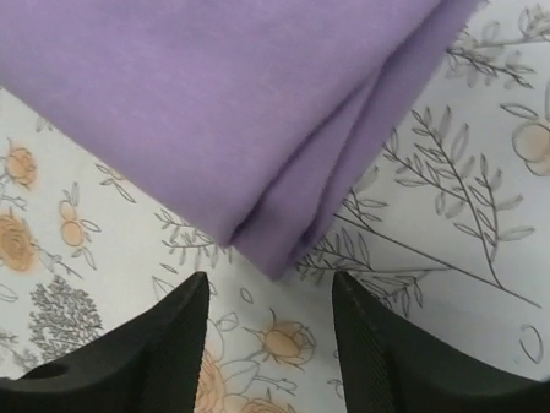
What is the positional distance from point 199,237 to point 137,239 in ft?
0.097

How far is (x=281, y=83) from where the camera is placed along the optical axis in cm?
12.4

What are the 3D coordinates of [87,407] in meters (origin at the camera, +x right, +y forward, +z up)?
(-0.022, 0.056, -0.024)

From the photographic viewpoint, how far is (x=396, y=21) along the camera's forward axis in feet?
0.374

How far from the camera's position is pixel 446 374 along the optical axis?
73mm

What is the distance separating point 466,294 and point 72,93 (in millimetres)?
130

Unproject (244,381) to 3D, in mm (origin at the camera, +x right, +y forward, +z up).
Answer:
(-11, 178, -66)

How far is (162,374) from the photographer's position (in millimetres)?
91

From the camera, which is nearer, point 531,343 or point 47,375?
point 47,375

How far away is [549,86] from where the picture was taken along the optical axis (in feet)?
0.381

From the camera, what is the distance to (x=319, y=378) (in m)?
0.162

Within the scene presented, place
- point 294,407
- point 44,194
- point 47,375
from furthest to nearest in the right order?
point 44,194, point 294,407, point 47,375

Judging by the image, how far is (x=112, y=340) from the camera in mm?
91

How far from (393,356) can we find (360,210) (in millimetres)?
66

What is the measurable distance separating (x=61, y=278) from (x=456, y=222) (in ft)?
0.555

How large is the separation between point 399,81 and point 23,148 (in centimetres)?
16.3

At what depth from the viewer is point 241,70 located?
0.413 feet

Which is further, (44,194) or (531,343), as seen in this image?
(44,194)

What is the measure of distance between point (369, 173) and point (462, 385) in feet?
0.271

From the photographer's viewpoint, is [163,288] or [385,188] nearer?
[385,188]

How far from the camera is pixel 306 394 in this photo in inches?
6.55

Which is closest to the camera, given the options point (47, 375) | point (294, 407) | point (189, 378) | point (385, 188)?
point (47, 375)

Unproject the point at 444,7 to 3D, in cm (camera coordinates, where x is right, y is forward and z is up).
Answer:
(4.2, 12.0, 4.9)
